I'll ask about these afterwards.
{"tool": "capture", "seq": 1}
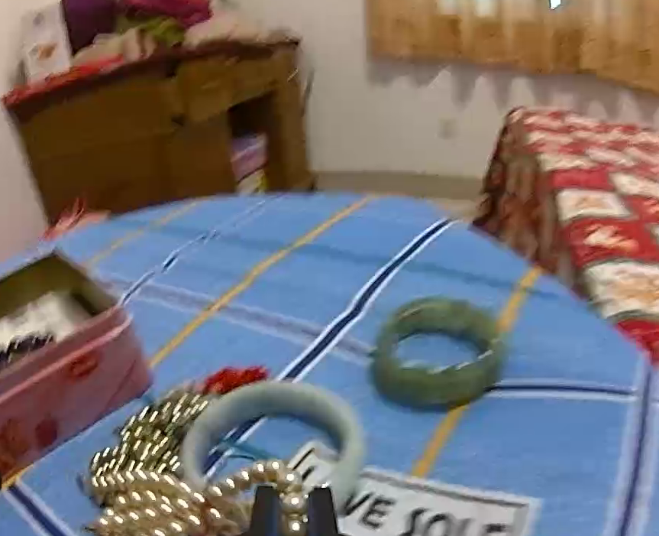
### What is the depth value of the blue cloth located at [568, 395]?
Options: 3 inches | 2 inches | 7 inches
7 inches

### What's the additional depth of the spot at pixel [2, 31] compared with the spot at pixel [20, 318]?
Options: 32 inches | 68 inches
32 inches

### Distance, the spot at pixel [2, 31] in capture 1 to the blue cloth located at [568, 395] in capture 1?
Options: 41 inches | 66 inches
66 inches

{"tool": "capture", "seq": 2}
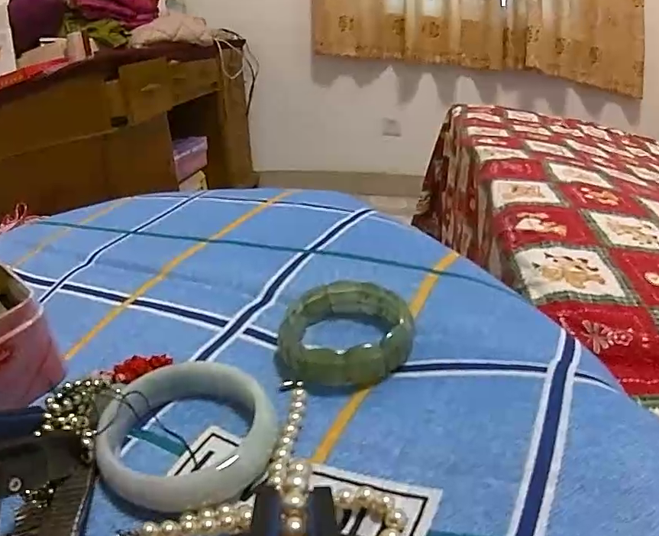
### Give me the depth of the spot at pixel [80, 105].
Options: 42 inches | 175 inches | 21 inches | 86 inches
42 inches

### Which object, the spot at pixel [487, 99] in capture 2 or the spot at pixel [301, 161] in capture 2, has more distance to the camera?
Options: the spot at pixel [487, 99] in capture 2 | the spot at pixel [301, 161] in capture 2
the spot at pixel [301, 161] in capture 2

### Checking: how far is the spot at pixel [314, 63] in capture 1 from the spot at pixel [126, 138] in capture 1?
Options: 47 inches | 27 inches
47 inches

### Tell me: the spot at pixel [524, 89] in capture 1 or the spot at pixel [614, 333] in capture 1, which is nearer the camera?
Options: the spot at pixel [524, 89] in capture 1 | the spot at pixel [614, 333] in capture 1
the spot at pixel [614, 333] in capture 1

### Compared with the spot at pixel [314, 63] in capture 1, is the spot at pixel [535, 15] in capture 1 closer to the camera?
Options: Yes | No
Yes

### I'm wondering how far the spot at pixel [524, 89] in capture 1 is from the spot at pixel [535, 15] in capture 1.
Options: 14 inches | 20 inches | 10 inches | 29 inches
14 inches

